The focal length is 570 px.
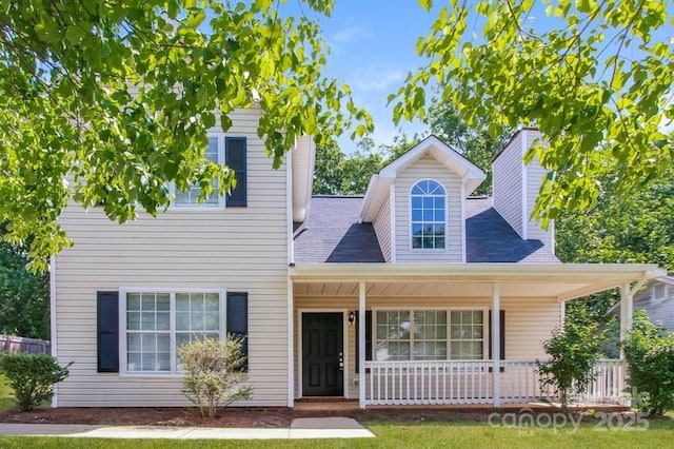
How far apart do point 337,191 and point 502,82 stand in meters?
24.6

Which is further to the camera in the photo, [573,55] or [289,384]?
[289,384]

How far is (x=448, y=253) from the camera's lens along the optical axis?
10.9 meters

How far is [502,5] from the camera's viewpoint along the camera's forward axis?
4.55 meters

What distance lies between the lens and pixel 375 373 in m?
11.5

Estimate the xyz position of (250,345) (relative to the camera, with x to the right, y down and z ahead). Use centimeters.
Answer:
(-153, 212, 999)

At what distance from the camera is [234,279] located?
10062mm

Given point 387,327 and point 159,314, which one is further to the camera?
point 387,327

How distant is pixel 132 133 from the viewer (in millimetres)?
4891

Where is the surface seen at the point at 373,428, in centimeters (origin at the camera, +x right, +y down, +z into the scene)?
(52, 289, 805)

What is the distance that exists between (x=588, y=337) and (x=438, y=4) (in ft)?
22.8

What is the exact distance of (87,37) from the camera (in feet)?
11.0

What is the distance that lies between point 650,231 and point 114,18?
79.8ft

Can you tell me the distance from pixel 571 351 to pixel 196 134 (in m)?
7.74

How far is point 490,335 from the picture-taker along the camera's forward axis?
1234 cm

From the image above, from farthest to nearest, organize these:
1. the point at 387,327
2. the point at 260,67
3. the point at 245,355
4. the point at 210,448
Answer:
the point at 387,327
the point at 245,355
the point at 210,448
the point at 260,67

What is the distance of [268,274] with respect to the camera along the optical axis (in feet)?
33.1

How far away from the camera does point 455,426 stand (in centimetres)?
827

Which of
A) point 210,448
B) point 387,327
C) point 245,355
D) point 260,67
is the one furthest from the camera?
point 387,327

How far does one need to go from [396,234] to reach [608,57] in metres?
6.71

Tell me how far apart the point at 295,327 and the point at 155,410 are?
10.9ft

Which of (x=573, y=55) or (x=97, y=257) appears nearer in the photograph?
(x=573, y=55)

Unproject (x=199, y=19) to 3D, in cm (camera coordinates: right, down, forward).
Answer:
(-91, -136, 376)
